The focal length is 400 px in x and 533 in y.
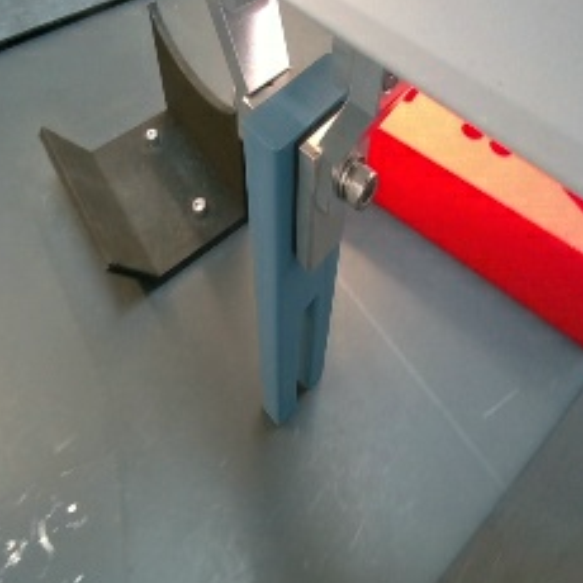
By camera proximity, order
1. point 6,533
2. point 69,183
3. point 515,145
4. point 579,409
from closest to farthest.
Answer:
point 515,145
point 6,533
point 579,409
point 69,183

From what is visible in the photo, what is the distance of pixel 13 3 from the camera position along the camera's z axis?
1.259ft

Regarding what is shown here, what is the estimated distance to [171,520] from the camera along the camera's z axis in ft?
0.670

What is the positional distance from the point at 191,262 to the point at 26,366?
0.374 ft

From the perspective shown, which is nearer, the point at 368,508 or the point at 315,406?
the point at 368,508

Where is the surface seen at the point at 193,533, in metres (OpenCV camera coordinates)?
(-0.051, 0.095, 0.202)

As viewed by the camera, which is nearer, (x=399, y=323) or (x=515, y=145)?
(x=515, y=145)

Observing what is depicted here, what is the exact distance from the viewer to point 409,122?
27.7 cm

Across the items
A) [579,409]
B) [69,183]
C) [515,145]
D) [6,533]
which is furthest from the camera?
[69,183]

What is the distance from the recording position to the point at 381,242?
29.4 cm

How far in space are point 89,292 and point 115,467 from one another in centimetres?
9.6

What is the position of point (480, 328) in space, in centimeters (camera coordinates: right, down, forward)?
(12.5, 1.8, 26.5)

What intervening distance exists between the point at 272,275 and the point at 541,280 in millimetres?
194

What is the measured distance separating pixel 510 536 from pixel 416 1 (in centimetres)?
19.7

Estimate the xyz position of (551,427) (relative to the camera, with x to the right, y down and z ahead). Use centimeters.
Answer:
(15.4, 6.0, 23.7)

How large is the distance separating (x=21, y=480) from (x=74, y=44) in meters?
0.332

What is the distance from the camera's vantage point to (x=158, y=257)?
0.272 metres

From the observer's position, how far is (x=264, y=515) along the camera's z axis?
0.208 metres

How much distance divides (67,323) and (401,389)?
0.712 feet

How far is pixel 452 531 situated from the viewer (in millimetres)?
210

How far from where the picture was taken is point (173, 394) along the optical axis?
0.773ft

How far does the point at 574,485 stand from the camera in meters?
0.198
